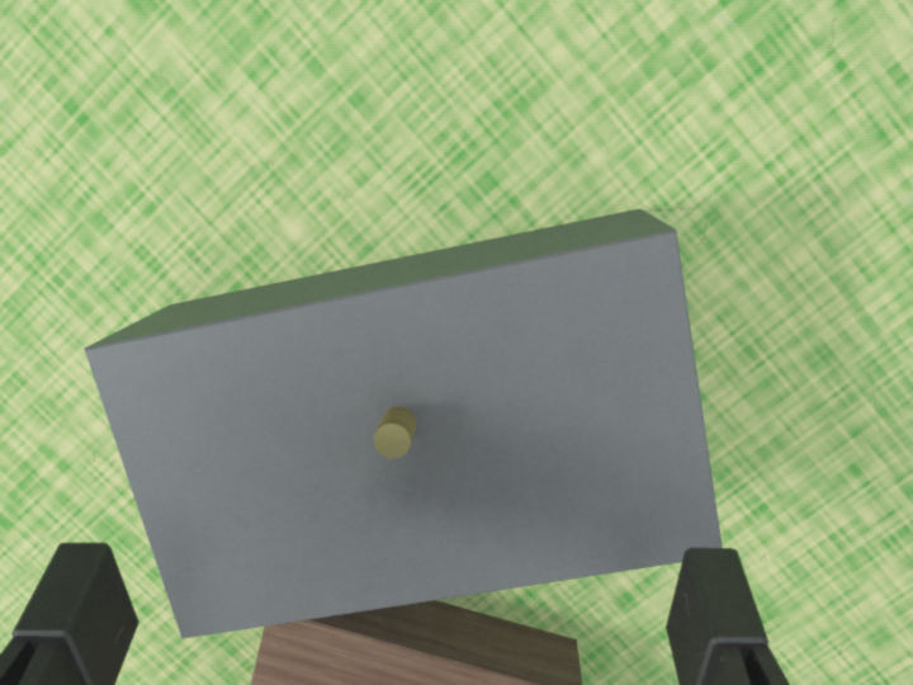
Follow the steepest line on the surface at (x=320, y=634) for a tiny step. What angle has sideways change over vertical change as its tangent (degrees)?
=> 90°
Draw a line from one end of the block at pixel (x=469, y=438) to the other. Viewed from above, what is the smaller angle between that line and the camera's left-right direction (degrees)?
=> 12°
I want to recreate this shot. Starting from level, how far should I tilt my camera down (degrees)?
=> 75°
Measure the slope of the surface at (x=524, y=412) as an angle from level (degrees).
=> 0°
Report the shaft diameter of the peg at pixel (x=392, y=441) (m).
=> 0.007 m
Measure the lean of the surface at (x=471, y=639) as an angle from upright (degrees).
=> 0°
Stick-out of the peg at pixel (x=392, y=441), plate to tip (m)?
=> 0.010 m
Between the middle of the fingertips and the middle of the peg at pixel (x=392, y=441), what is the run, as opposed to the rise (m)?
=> 0.014 m
